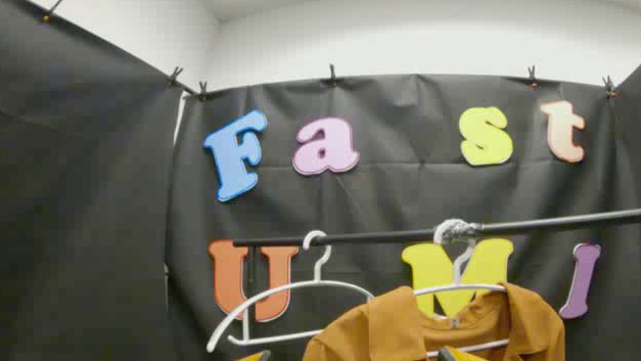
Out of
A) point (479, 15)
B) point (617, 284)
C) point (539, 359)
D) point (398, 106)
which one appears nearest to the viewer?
point (539, 359)

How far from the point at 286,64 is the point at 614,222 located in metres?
1.991

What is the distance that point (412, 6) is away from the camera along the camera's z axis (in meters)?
1.842

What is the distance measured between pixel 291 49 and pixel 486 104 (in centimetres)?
144.0

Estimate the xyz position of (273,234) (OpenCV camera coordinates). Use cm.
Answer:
(-15.0, 19.0, 100.8)

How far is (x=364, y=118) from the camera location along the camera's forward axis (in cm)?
108.3

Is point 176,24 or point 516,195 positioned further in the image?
point 176,24

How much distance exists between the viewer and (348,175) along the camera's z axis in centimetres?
101.4

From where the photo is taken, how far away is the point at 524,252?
30.47 inches

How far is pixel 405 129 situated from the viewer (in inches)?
40.42

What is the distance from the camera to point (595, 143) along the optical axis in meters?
0.784

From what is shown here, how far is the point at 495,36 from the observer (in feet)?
4.850

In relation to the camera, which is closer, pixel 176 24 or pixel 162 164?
pixel 162 164

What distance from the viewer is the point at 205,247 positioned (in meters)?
1.042

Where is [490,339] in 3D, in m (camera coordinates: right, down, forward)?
(0.210, 0.224, 0.325)

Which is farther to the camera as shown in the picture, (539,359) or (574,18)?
(574,18)

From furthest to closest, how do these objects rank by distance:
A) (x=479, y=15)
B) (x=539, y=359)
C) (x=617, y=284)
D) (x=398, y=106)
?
(x=479, y=15) → (x=398, y=106) → (x=617, y=284) → (x=539, y=359)

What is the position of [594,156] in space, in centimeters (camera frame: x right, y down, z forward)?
(86.4, -11.6, 77.6)

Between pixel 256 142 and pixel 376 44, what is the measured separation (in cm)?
116.9

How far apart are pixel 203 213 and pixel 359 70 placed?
2.710 ft

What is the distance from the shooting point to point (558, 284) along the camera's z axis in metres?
0.706

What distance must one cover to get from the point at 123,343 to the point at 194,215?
554mm

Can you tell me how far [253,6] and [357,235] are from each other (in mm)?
2538
